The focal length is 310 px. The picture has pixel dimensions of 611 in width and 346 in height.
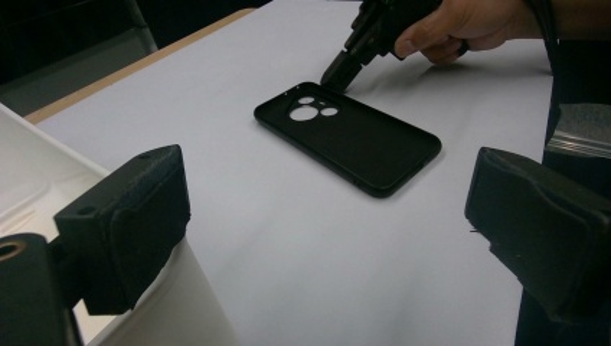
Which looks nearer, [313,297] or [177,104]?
[313,297]

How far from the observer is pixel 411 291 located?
0.175 m

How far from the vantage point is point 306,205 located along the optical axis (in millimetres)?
231

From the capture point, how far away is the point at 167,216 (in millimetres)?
81

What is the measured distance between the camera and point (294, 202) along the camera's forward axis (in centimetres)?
23.4

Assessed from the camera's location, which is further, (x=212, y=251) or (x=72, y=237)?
(x=212, y=251)

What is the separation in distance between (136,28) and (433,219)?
6.296 ft

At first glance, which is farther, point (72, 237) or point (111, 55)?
point (111, 55)

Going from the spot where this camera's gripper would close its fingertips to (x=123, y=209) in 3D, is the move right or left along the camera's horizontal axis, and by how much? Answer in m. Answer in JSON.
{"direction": "left", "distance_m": 0.047}

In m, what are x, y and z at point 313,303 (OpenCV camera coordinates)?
(0.005, 0.074, 0.177)

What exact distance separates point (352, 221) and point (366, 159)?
6.2 cm

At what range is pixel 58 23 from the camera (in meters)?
1.524

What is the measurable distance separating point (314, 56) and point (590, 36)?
291 mm

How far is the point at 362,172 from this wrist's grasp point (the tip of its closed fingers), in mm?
137

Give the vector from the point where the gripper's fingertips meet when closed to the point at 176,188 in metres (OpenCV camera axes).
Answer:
(-0.045, 0.002, -0.026)

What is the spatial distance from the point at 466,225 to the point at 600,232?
0.513 feet

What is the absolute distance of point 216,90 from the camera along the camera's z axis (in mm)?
386

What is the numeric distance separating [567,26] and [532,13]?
1.55 inches

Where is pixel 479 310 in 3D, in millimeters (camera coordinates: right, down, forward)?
(91, 72, 163)

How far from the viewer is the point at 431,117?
0.292 m

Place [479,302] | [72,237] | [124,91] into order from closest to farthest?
[72,237], [479,302], [124,91]

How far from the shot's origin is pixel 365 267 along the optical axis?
189 mm

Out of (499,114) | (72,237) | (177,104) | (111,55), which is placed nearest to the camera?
(72,237)

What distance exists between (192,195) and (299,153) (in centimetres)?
9.5

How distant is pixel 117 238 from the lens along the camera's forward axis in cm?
6.2

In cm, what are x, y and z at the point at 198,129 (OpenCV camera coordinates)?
(-11.1, -4.6, 32.5)

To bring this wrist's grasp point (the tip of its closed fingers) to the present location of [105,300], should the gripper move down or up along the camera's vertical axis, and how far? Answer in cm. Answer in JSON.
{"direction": "down", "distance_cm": 2.5}
